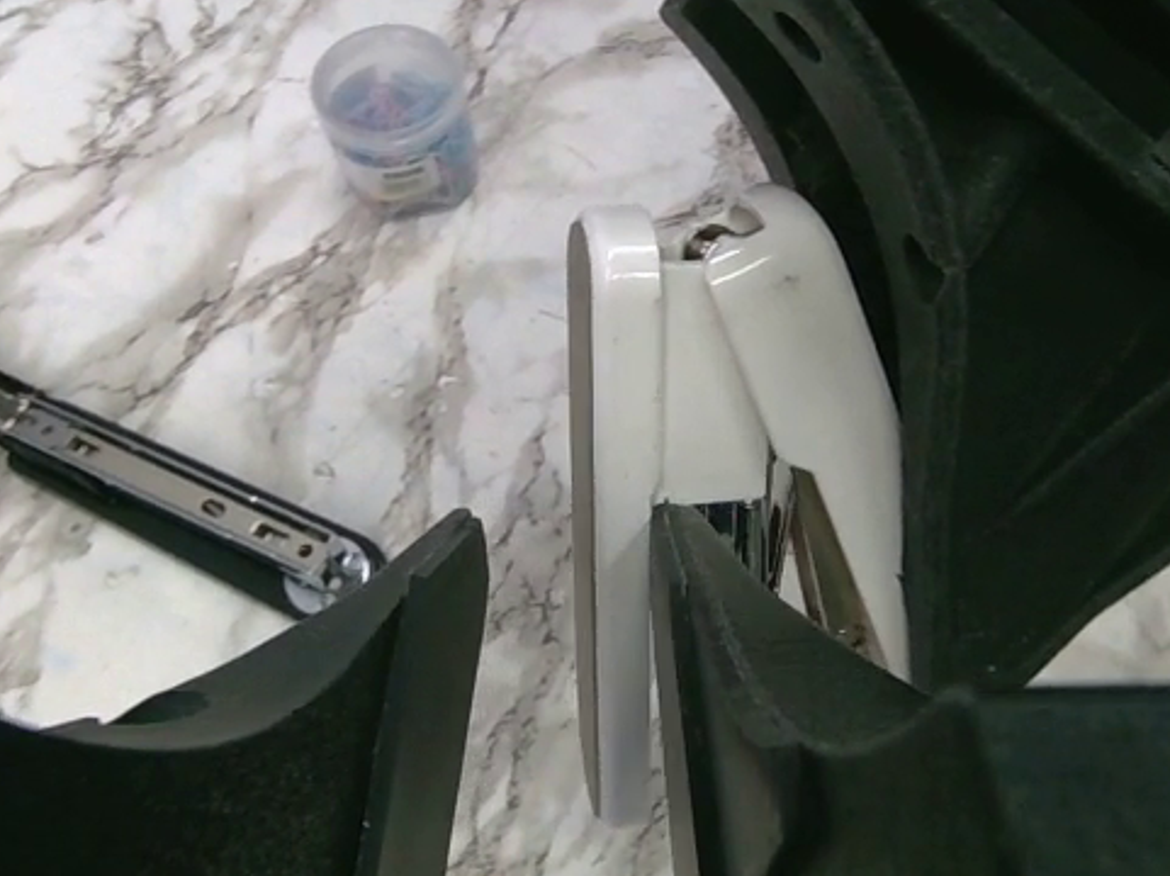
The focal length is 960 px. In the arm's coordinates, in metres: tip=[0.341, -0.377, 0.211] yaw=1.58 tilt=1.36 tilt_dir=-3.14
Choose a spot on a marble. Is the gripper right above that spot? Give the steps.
Marble: pixel (93, 195)
Spot straight below the gripper: (566, 527)
Offset right in the image ≈ -0.214 m
Offset up in the image ≈ 0.222 m
Image right, in the arm's axes = (cos(yaw), sin(yaw)) = (cos(1.58), sin(1.58)) = (-0.009, 1.000)
Image up, in the arm's axes = (-sin(yaw), cos(yaw)) = (-1.000, -0.009)
Move = offset right × image right + offset up × image up = -0.214 × (-0.009, 1.000) + 0.222 × (-1.000, -0.009) = (-0.220, -0.216) m
New position = tip + move = (0.341, -0.377) + (-0.220, -0.216) = (0.121, -0.593) m
Length of the move = √((-0.220)² + (-0.216)²) = 0.308 m
Lined up (within 0.02 m)? 0.308 ≥ 0.02, so no
